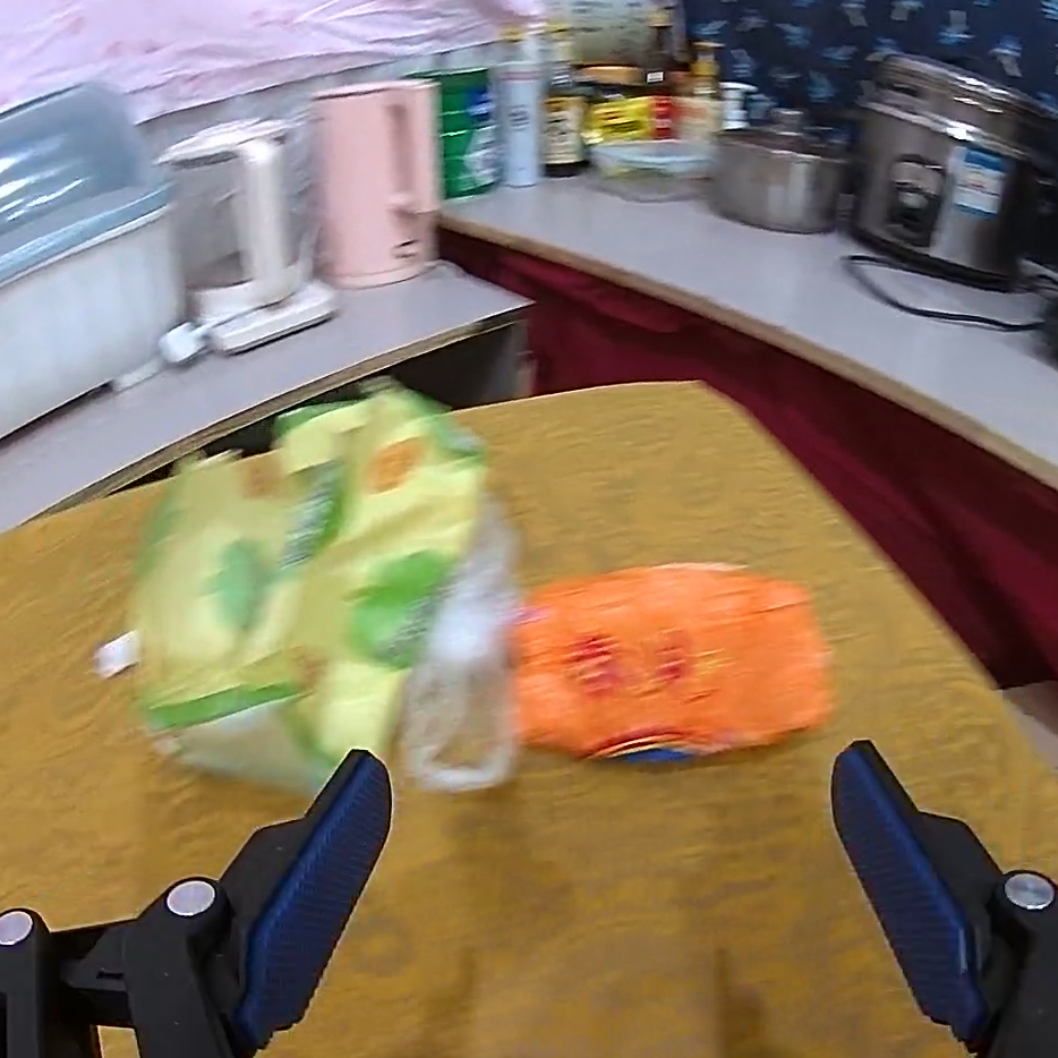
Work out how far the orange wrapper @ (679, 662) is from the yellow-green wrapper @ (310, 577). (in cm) 15 cm
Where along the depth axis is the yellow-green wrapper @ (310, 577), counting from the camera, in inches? 9 in
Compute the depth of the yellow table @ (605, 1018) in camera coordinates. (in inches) 8 in
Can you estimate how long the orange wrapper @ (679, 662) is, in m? 0.13 m
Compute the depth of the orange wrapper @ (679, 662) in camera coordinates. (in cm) 29 cm
